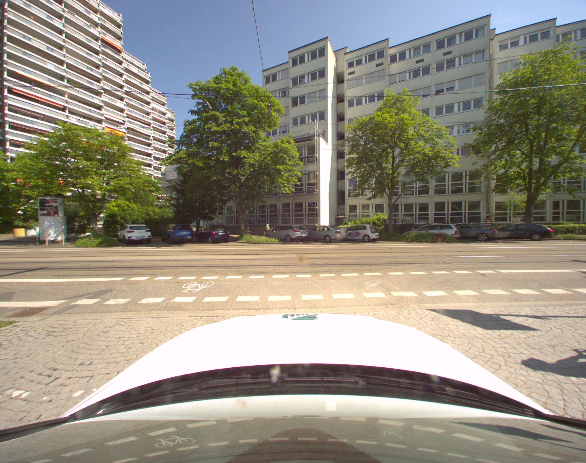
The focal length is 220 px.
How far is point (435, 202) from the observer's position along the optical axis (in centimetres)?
3247

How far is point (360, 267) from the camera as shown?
303 inches

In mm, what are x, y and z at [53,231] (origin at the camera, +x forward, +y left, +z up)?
(18485, 20546, -71)

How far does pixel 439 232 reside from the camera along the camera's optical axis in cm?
1872

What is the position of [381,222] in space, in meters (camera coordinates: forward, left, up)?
(25.04, -9.65, 0.92)

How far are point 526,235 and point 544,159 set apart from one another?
6.58 metres

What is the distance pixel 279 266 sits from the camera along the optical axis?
792 cm

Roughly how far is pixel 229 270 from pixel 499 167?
1234 inches

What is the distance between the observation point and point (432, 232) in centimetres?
1785

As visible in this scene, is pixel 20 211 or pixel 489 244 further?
pixel 20 211

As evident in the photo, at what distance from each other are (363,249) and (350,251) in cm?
115

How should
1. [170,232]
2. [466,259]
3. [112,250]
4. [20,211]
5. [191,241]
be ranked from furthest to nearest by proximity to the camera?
[20,211] → [191,241] → [170,232] → [112,250] → [466,259]

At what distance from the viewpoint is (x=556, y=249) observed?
38.8ft

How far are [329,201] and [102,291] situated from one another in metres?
26.6

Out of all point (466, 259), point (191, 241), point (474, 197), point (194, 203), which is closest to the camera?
point (466, 259)

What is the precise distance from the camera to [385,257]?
981cm

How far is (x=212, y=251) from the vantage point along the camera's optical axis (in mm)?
12464

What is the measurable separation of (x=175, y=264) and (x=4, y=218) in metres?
41.3

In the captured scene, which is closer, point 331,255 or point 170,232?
point 331,255

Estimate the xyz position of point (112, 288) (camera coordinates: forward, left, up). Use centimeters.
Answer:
(561, 472, -148)

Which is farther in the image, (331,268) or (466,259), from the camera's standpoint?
(466,259)

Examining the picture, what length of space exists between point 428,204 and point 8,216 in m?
59.1

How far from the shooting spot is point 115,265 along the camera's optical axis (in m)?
8.41
